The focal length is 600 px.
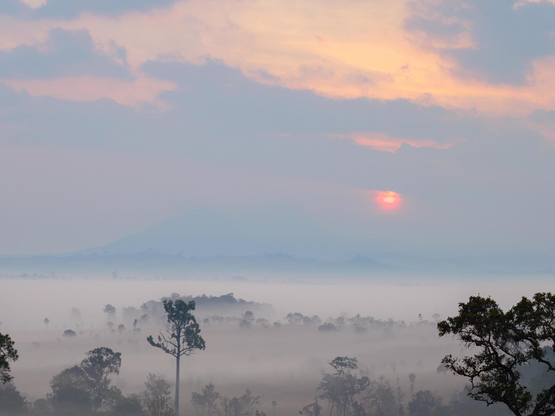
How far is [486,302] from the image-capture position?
19701mm

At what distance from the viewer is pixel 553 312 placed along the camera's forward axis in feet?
61.6

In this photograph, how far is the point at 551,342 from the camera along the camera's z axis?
21864 mm

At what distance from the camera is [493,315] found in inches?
761

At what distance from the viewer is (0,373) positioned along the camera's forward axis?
36.7m

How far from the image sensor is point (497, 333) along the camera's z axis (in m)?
19.4

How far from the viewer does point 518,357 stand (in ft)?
62.8

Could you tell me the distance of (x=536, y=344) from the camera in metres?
19.0
